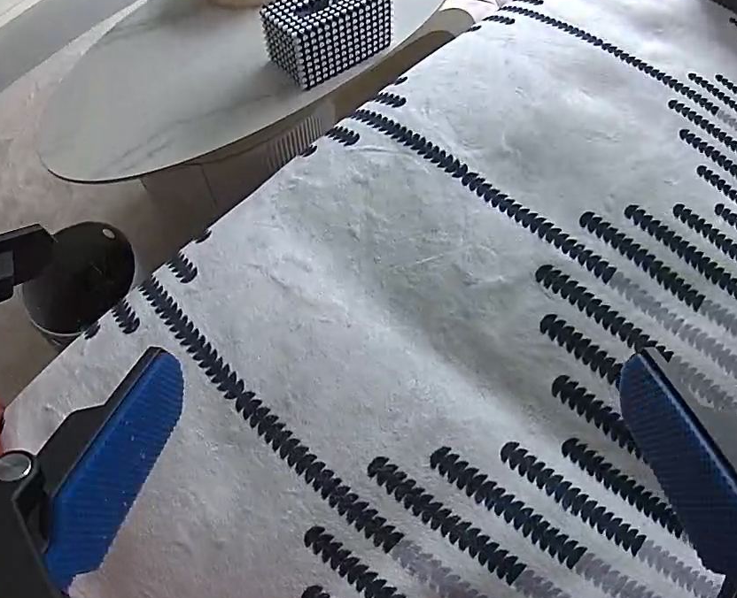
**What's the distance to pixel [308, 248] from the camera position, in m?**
About 0.646 m from the camera.

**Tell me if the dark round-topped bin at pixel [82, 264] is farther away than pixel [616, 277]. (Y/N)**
Y

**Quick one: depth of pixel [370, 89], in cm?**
87.8 cm from the camera.

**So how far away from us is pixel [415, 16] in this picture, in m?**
I'd say 0.878 m.

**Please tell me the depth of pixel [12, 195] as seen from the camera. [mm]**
1244 mm, roughly.

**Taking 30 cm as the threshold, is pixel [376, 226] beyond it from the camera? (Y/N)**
Y

